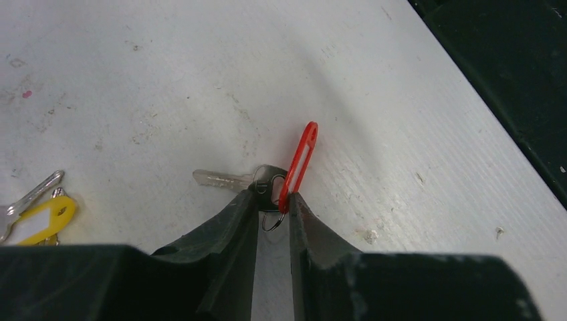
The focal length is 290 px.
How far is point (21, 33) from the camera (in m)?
0.167
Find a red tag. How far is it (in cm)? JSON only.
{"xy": [303, 152], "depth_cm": 15.4}
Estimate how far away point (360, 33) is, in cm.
16.7
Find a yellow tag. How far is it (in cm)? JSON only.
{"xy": [42, 221], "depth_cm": 15.2}
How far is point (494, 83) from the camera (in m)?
0.163
